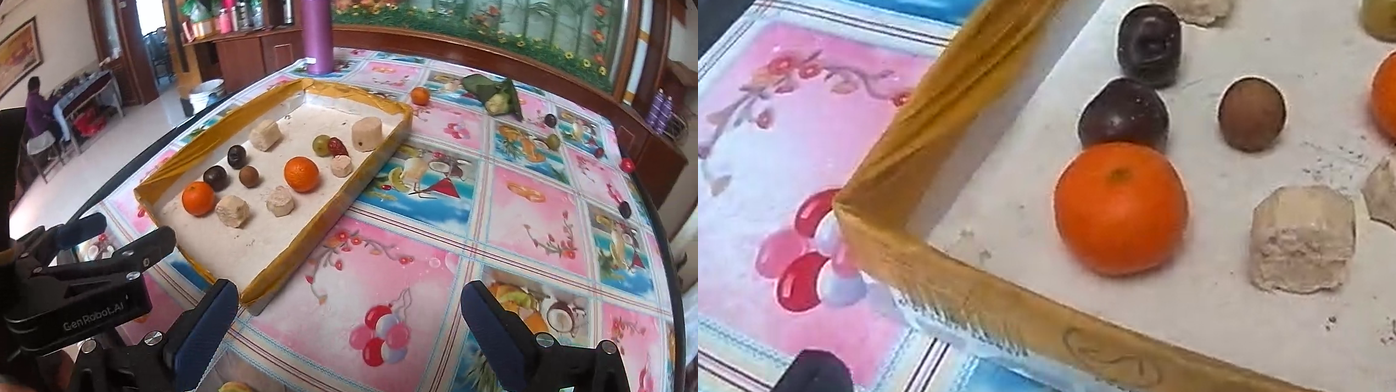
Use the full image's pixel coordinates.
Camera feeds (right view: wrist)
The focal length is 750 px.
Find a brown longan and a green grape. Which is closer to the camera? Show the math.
Brown longan: at (1252, 113), depth ≈ 22.5 cm
Green grape: at (1389, 7), depth ≈ 27.2 cm
Compare the depths: 22.5 < 27.2
Answer: brown longan
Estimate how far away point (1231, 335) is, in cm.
18.9
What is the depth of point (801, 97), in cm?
25.0
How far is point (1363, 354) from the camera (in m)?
0.19
